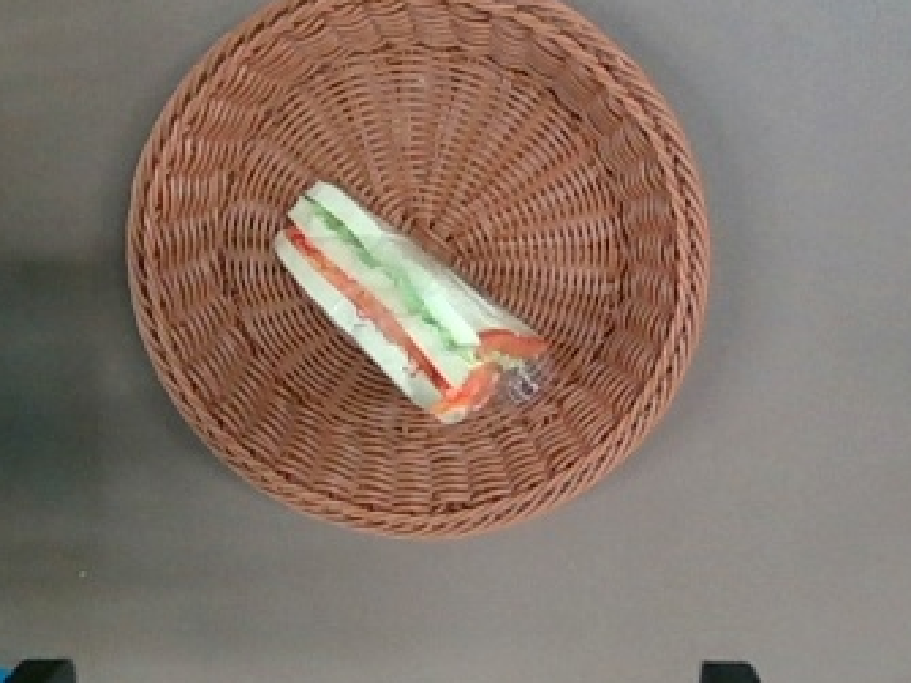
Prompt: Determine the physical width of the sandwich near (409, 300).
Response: 0.057 m

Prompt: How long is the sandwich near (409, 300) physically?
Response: 0.157 m

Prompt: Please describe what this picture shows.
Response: The picture shows, from above, a sandwich with white bread and red and green filling lying in a round reddish-brown wicker basket on a plain grey surface, with dark gripper tips visible at the bottom edge.

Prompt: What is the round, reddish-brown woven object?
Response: It is a wicker basket.

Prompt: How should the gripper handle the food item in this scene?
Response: It should be grasped gently across its narrow side, with only light pressure, so that the soft bread and filling are not crushed.

